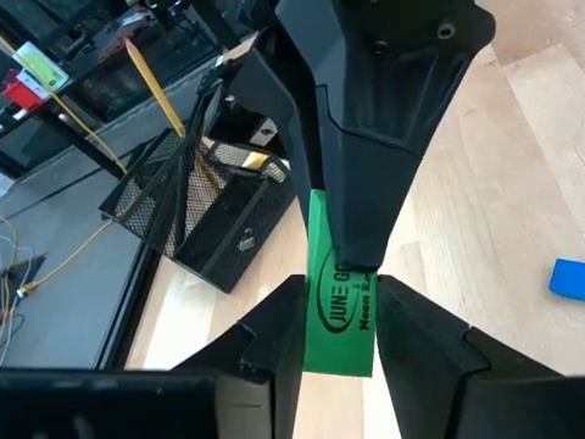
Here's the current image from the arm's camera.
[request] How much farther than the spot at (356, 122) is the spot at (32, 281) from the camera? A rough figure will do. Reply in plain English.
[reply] Approximately 2.7 m.
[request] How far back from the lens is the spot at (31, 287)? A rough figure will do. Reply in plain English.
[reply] About 2.8 m.
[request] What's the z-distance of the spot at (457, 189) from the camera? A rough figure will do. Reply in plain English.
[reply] I'd estimate 0.3 m.
